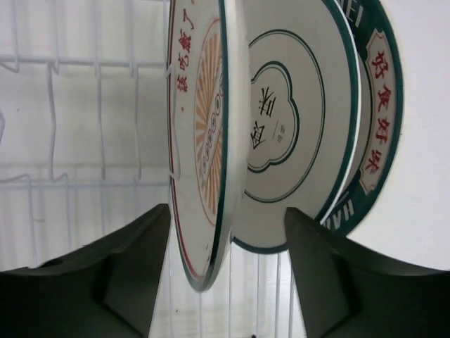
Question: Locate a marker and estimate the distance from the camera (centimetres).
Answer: I can't answer that: there isn't a marker in the photo.

